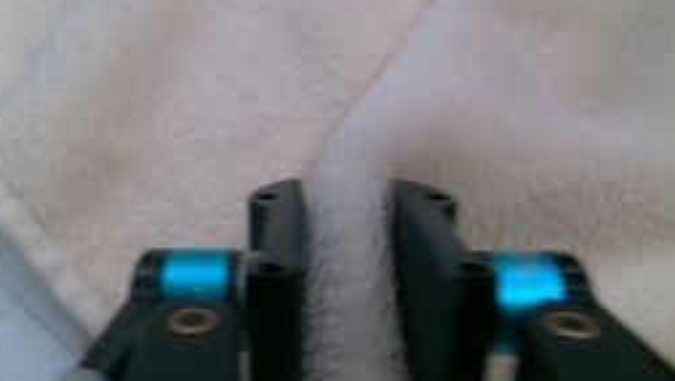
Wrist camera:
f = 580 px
**Am I right that point column 65, row 22 is closer to the camera than point column 537, row 219, or not? Reply YES or NO.**
NO

**Identify the one closer to the camera: point column 161, row 94 or point column 198, row 286.**
point column 198, row 286

**Report the point-to-point distance between point column 161, row 94 and point column 198, row 286. In inches, please. Just the number.**
3.5

